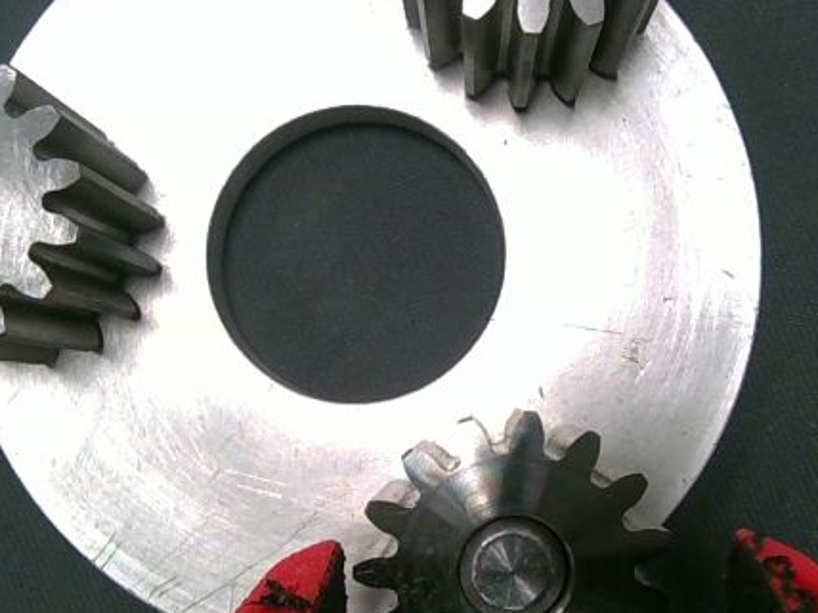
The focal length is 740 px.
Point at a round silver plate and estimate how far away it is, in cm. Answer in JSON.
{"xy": [213, 31], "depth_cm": 12.9}
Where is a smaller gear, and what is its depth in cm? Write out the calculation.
Pixel: (511, 571)
Opposite edges: (390, 556), (650, 586)
Size in the image = √((650 − 390)² + (586 − 556)²) = 262 px
Physical size ≈ 3.4 cm
Depth = focal length × physical size / size in the image = 740 × 3.4 / 262 = 9.6 cm
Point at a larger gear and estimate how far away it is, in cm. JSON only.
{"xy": [0, 214], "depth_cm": 10.1}
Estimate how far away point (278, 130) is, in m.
0.130
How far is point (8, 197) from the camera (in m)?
0.101
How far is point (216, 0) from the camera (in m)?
0.129
